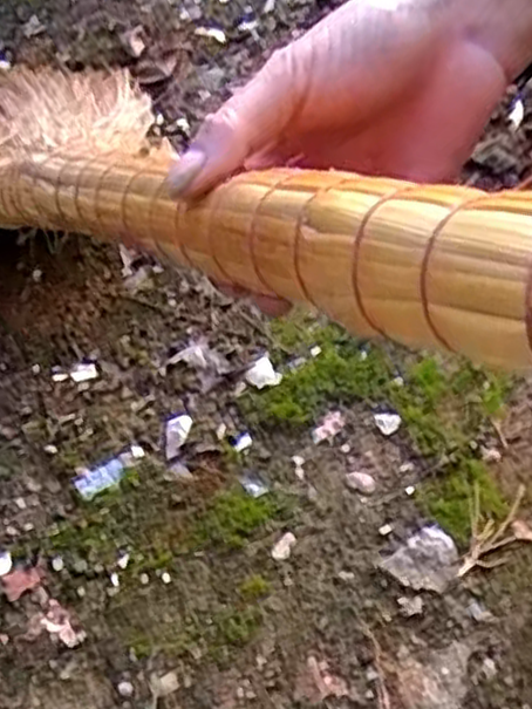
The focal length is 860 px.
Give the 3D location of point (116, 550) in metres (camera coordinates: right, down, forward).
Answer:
(-0.102, 0.135, 0.568)

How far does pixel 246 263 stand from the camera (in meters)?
0.29

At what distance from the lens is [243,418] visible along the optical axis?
0.63 metres

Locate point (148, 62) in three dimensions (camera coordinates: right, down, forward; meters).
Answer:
(-0.113, -0.269, 0.885)

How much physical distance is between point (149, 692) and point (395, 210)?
0.38 m

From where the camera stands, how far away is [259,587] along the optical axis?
1.812ft

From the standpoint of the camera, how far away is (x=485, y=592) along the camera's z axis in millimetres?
546

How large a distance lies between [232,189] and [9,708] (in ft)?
1.22

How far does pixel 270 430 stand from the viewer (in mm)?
630

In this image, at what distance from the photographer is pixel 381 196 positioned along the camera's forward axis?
23.4 centimetres

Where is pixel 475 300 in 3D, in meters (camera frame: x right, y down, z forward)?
(0.046, -0.010, 0.195)

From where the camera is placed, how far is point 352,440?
24.72 inches

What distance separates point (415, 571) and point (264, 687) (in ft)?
0.41

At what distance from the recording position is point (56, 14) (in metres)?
0.95

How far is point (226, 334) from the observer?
26.77 inches

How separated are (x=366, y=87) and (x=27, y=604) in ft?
1.27

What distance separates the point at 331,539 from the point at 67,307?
0.949ft
